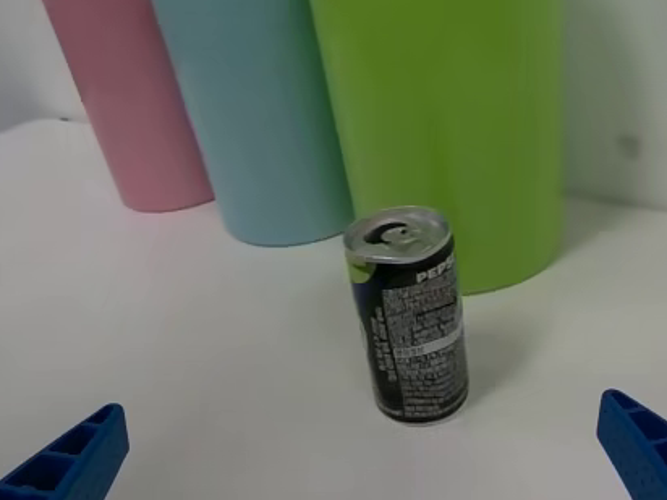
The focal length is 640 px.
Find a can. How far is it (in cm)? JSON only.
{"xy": [410, 316], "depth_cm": 30.0}
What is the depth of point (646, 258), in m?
0.433
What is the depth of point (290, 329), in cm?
42.9
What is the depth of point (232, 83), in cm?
46.9
